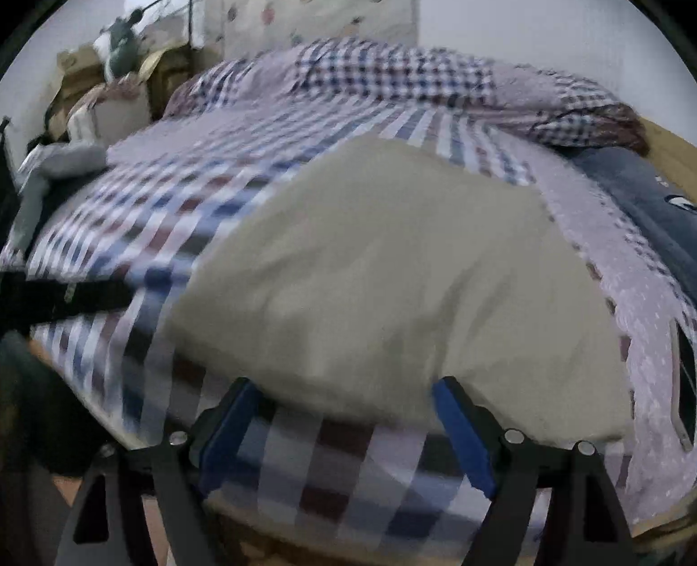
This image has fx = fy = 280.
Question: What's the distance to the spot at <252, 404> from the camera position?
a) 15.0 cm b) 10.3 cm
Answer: b)

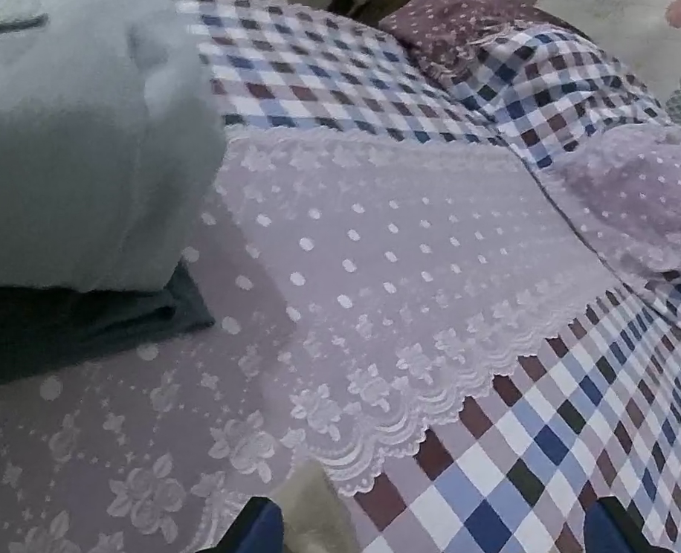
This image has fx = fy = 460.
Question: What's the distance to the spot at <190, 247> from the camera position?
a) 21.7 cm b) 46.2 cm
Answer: a)

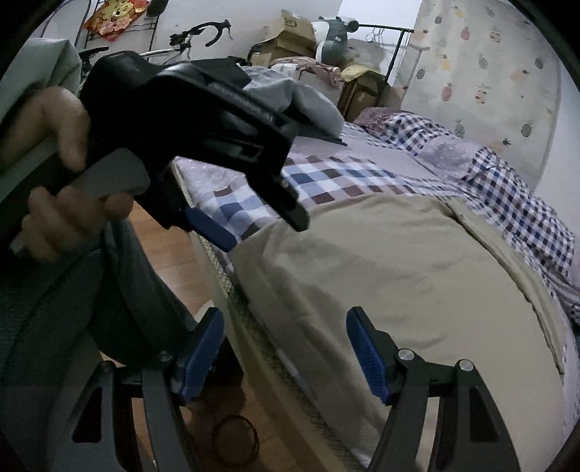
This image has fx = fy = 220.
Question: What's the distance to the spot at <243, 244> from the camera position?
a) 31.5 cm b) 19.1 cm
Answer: b)

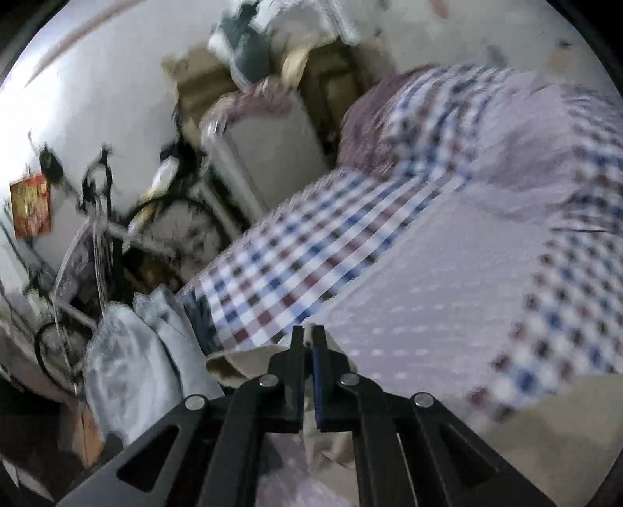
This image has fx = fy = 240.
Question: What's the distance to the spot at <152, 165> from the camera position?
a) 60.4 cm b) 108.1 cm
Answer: b)

